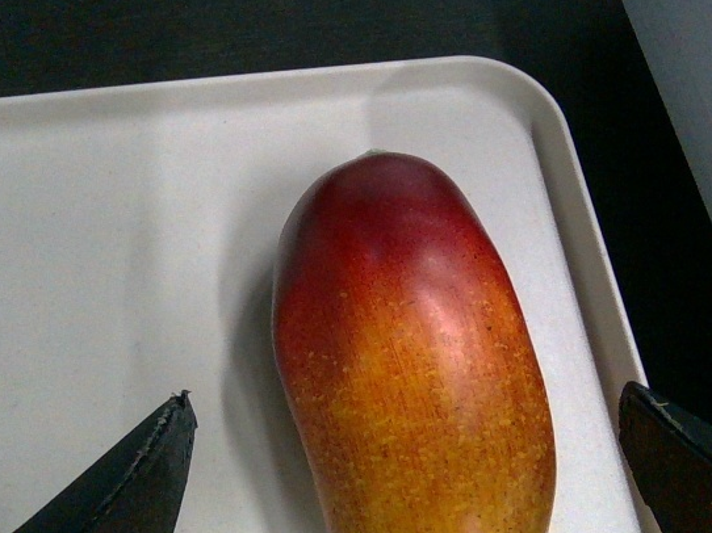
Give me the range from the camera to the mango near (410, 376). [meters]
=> 0.106 m, roughly.
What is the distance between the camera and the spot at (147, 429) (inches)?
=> About 3.4 in from the camera.
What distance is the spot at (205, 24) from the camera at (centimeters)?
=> Roughly 21.8 cm from the viewpoint.
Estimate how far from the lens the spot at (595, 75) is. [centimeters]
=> That's 20.7 cm.
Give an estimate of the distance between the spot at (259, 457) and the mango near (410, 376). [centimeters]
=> About 7.0 cm.
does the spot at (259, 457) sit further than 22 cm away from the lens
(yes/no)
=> No.
